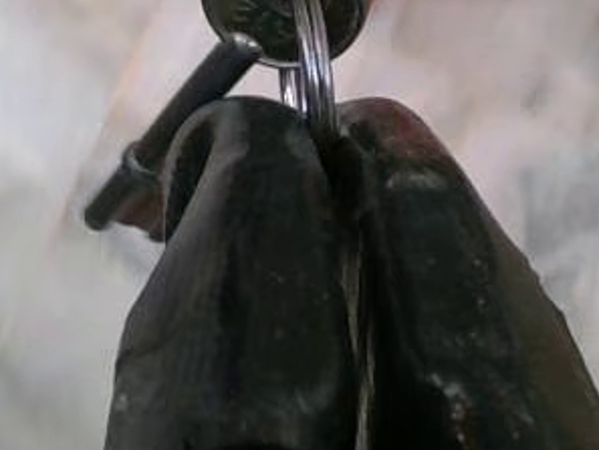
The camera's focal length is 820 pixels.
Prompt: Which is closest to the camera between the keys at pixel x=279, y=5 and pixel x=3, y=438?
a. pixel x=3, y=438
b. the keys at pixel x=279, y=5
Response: b. the keys at pixel x=279, y=5

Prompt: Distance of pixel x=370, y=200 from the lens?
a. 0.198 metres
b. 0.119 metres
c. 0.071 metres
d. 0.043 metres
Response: c. 0.071 metres

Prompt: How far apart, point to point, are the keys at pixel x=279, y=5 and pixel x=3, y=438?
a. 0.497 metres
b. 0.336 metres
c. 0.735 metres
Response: c. 0.735 metres

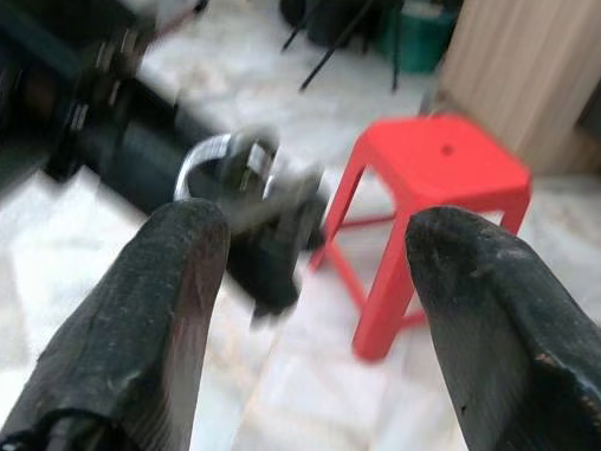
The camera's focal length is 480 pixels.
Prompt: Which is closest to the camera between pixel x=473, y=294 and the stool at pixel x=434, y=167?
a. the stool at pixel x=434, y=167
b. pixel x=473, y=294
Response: b. pixel x=473, y=294

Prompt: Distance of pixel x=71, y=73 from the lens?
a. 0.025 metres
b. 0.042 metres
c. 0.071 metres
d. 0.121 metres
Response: d. 0.121 metres

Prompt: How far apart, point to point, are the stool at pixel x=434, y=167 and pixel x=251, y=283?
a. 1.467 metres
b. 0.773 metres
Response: b. 0.773 metres

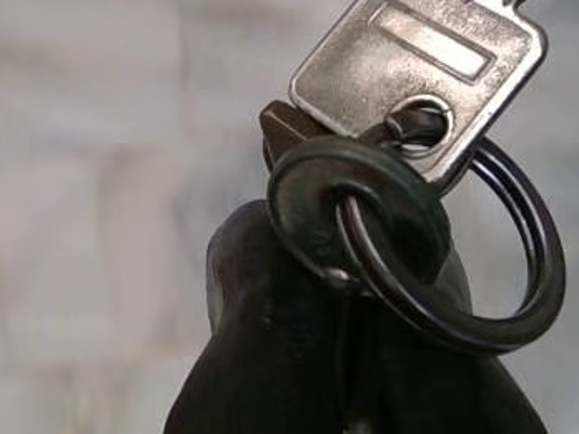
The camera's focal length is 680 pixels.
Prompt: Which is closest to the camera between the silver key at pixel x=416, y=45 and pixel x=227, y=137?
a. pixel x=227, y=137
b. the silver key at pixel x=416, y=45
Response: b. the silver key at pixel x=416, y=45

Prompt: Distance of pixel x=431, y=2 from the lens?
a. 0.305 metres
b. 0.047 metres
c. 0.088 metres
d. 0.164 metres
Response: c. 0.088 metres

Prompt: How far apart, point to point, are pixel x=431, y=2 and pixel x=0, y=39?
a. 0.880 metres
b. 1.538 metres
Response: a. 0.880 metres

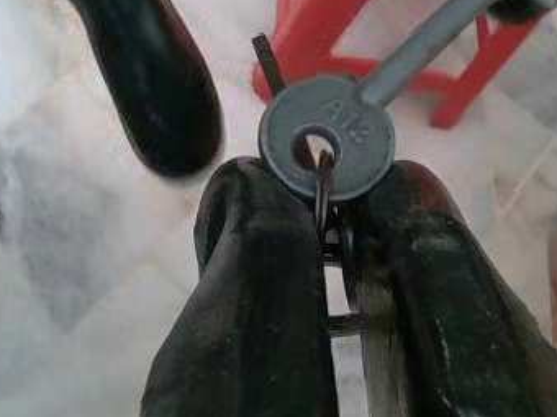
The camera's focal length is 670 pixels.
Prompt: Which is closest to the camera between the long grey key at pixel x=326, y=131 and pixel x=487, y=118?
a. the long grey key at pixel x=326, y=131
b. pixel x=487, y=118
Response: a. the long grey key at pixel x=326, y=131

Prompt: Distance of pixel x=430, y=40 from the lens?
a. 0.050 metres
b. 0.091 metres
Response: b. 0.091 metres

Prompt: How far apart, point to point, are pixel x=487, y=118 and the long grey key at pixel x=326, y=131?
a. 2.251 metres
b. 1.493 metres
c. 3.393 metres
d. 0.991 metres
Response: d. 0.991 metres

